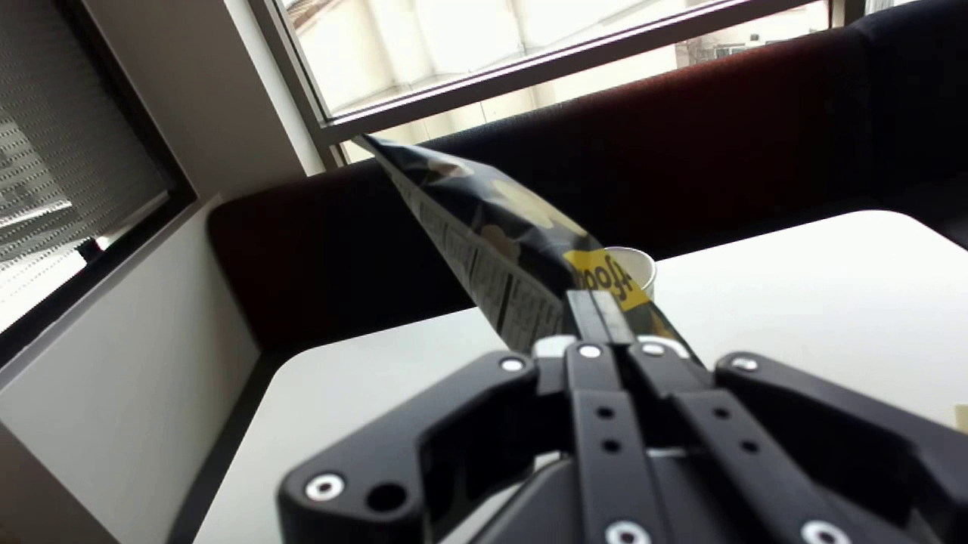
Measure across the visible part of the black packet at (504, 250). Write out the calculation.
True size ≈ 4.4 cm
Edge pixels: (460, 284), (558, 210)
Size in pixels = √((558 − 460)² + (284 − 210)²) = 123 px
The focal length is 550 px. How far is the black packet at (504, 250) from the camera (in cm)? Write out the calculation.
Distance from the camera = focal length × true size ÷ size in pixels = 550 × 4.4 ÷ 123 = 19.7 cm
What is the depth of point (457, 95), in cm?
118.9
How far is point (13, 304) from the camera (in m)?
0.813
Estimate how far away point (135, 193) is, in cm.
111.2
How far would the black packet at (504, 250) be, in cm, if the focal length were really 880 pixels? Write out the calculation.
Distance from the camera = focal length × true size ÷ size in pixels = 880 × 4.4 ÷ 123 = 31.5 cm
